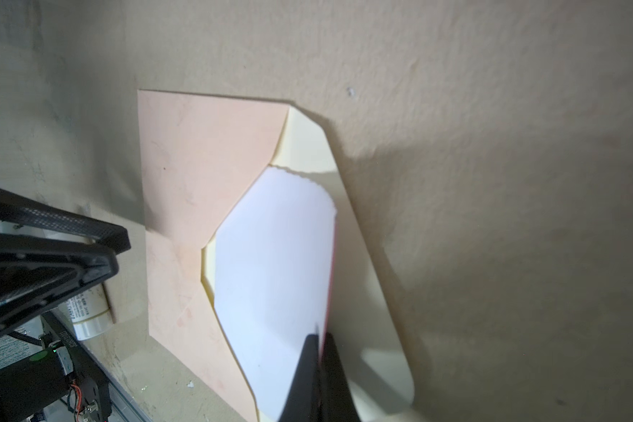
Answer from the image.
Q1. Which side would I find the letter at (276, 261) on relative to my fingers, left or right? Use a full sentence.
A1. Relative to my fingers, the letter at (276, 261) is on my left.

Q2. Which side would I find the peach envelope at (201, 178) on relative to my fingers, left or right? Use a full sentence.
A2. Relative to my fingers, the peach envelope at (201, 178) is on my left.

Q3. Does pointing the jaws straight at the peach envelope at (201, 178) require an upward or a downward shift in the gripper camera image? Use a full sentence.
A3. To be aimed dead at the peach envelope at (201, 178), I should move in my camera view up.

Q4. quick one: wrist camera frame, up or down for the fingers to point at the letter at (276, 261)
Use a full sentence.
A4. In image space, the end effector points at the letter at (276, 261) after moving up.

